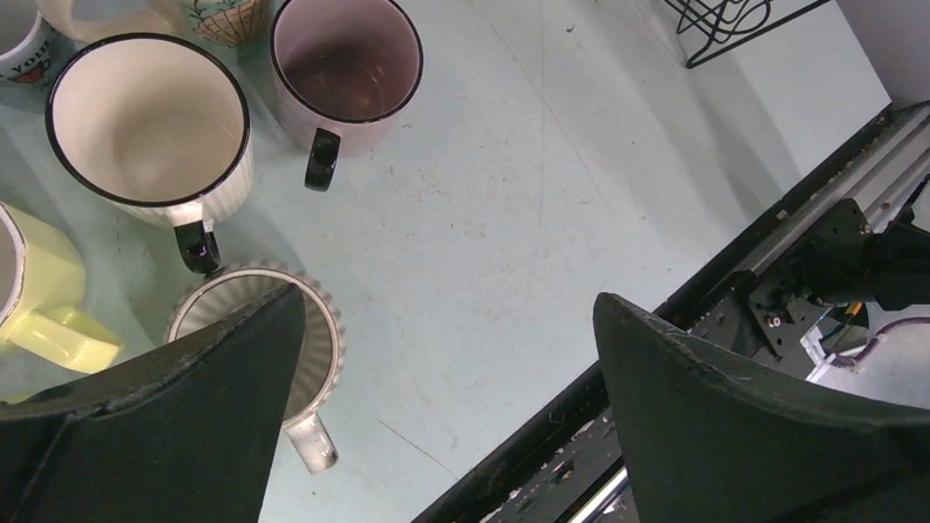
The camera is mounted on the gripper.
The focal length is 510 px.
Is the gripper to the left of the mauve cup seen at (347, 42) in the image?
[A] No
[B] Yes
[A]
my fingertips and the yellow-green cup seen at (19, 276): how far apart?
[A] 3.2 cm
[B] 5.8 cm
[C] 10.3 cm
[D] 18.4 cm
[D]
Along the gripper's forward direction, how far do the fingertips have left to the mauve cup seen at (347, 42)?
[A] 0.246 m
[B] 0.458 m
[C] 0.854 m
[A]
